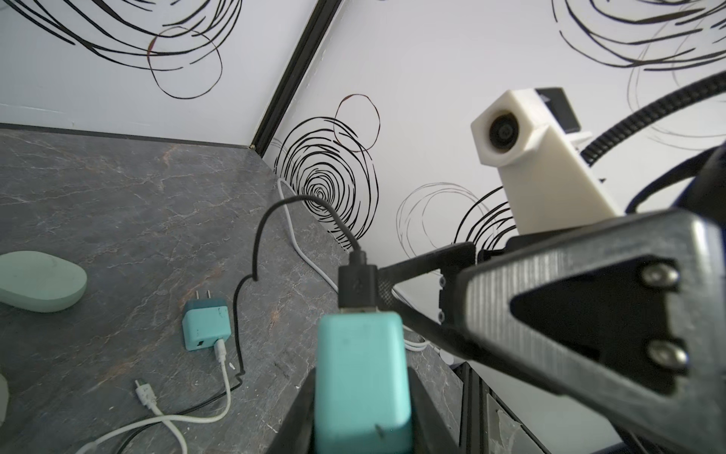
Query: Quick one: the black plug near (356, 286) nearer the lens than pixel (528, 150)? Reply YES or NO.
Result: YES
